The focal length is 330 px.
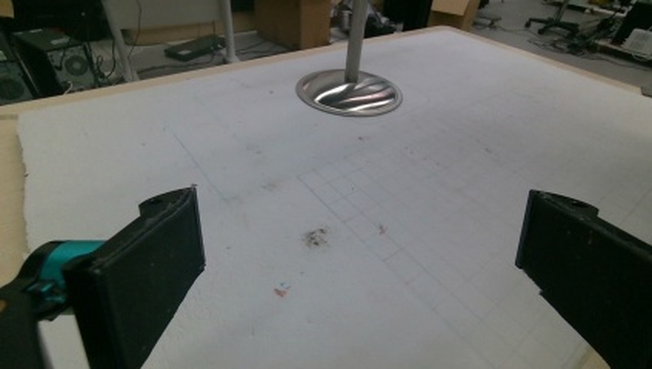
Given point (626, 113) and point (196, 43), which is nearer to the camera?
point (626, 113)

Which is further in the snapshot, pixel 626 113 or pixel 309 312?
pixel 626 113

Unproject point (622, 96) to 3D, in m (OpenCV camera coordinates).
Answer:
(0.488, -0.143, 0.542)

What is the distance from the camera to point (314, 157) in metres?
0.345

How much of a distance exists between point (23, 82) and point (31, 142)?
4.042ft

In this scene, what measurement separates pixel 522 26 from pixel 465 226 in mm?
3864

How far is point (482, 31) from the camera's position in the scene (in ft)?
9.937

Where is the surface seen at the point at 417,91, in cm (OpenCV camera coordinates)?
(13.8, -13.6, 49.4)

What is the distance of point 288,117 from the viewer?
0.405 m

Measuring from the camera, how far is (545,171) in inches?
14.09

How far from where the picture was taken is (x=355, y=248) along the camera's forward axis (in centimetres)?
25.7

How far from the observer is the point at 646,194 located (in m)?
0.339

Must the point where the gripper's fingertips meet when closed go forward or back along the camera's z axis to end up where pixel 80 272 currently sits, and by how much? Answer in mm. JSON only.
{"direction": "back", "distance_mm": 61}

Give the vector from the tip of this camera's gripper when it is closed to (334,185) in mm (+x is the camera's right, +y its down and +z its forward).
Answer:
(-2, -5, 202)

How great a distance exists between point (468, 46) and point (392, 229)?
573mm

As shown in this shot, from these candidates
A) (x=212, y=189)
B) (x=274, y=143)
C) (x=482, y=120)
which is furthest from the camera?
(x=482, y=120)

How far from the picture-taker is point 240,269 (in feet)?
0.771

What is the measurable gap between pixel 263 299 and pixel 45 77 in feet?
5.567

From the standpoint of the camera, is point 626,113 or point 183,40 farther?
point 183,40

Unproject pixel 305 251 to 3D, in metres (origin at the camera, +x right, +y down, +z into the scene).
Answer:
(-0.015, 0.052, 0.252)

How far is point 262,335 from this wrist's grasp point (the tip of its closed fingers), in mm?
132

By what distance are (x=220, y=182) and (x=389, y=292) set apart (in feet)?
0.580

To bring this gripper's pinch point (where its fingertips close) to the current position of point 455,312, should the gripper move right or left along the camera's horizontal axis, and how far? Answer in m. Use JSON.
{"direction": "right", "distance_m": 0.077}

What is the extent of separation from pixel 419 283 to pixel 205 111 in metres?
0.314

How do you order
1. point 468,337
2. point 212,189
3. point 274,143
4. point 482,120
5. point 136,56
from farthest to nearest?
point 136,56, point 482,120, point 274,143, point 212,189, point 468,337

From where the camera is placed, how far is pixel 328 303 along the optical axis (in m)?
0.220

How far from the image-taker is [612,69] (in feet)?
8.139
